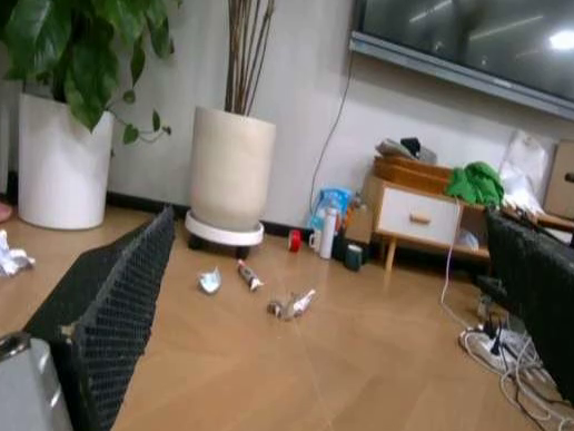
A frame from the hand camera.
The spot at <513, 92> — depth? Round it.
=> Approximately 7 feet
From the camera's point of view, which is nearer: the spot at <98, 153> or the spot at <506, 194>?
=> The spot at <98, 153>
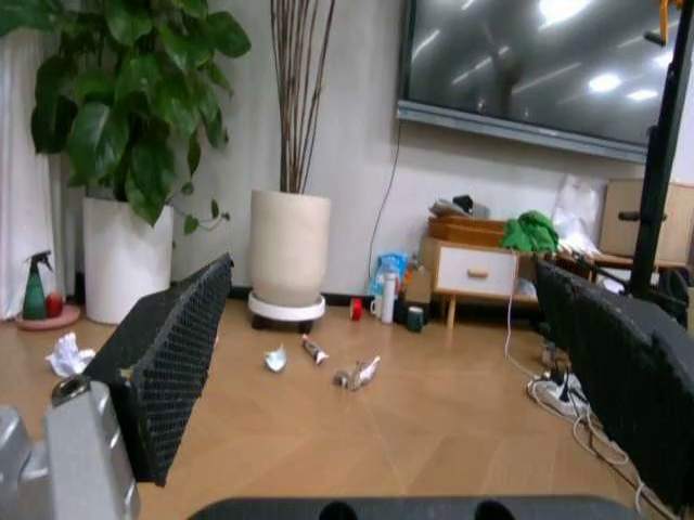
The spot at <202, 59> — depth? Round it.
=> Approximately 5 feet
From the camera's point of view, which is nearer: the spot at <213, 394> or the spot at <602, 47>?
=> The spot at <213, 394>
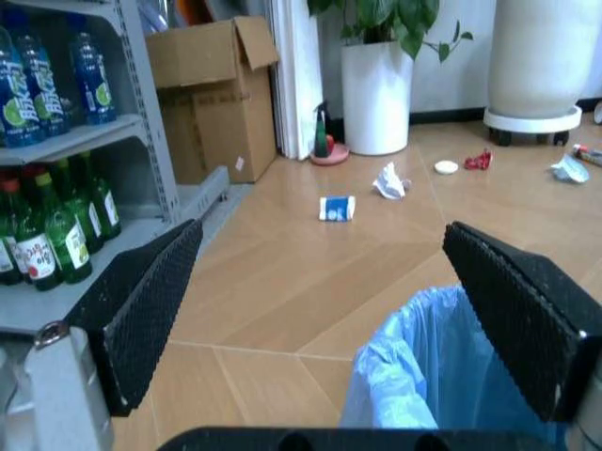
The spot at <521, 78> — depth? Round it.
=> Approximately 4 feet
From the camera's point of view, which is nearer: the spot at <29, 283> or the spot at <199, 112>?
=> The spot at <29, 283>
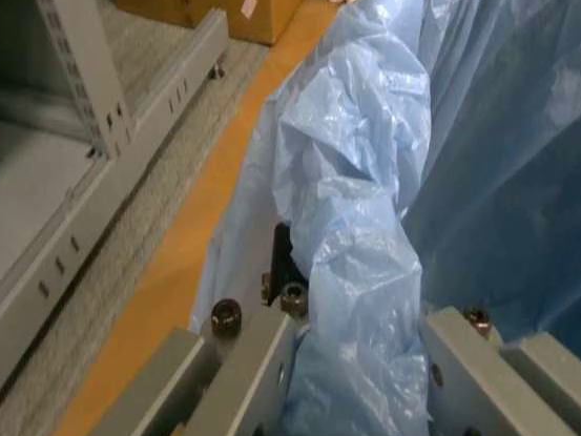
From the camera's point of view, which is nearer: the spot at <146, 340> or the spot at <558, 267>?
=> The spot at <558, 267>
